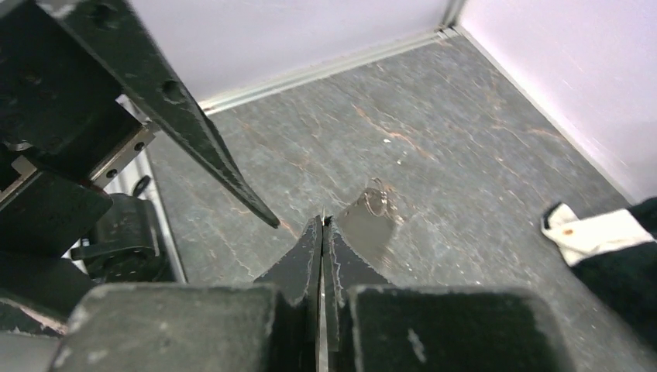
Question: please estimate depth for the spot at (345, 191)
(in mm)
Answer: 541

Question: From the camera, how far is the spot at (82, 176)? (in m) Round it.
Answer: 0.17

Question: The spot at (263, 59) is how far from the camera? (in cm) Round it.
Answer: 65

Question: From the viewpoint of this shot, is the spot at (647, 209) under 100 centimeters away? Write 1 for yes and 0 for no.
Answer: 1

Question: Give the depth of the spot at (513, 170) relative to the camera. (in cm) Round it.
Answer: 58

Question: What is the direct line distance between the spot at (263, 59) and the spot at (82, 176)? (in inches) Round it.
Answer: 21

